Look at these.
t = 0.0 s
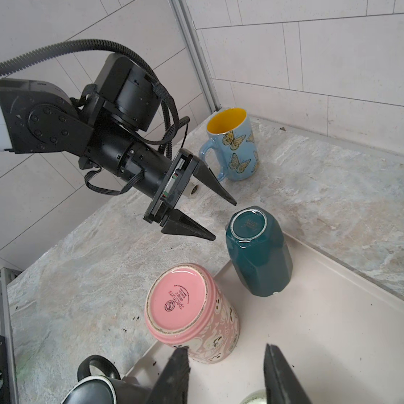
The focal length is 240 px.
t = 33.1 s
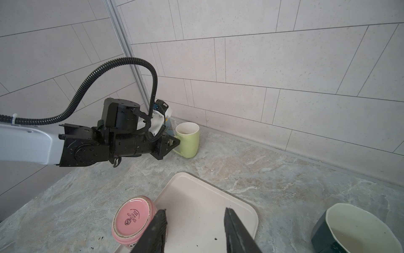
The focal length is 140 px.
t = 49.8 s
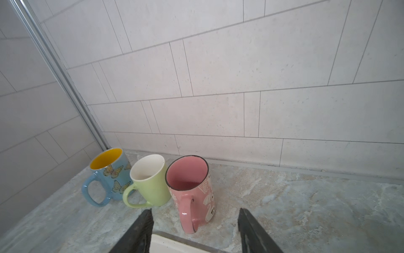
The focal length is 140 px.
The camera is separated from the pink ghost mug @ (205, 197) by 0.267 m.
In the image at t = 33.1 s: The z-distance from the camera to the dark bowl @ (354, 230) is 0.250 m.
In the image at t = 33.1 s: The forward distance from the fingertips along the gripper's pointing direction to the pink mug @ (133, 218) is 0.125 m.
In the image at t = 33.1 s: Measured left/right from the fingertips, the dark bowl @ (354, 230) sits 0.287 m to the right.
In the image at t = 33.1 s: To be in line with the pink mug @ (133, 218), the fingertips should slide 0.121 m to the left.
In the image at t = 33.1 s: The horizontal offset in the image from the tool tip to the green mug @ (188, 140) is 0.018 m to the left.
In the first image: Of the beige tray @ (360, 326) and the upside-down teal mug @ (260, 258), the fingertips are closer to the upside-down teal mug.
